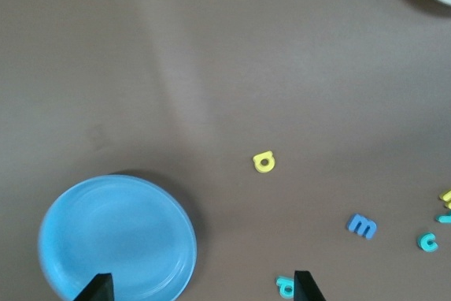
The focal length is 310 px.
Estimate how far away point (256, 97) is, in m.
0.38
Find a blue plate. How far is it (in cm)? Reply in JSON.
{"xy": [120, 225], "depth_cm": 40.3}
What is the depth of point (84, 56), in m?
0.37
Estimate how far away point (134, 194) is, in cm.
39.5
